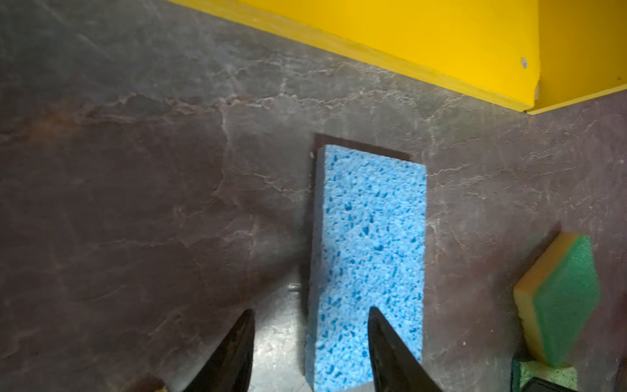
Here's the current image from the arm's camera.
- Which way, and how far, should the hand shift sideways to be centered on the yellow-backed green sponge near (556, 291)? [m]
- 0.223 m right or so.
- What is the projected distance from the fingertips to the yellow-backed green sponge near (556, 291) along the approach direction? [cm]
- Looks like 7.9 cm.
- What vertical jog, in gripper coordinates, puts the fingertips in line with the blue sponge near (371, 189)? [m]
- You'd move 0.033 m up.
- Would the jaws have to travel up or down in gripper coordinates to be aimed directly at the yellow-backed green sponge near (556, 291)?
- The gripper should go down.
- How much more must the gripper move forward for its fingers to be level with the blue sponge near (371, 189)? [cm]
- 5.1 cm from the fingertips.
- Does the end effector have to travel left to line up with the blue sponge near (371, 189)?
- No.
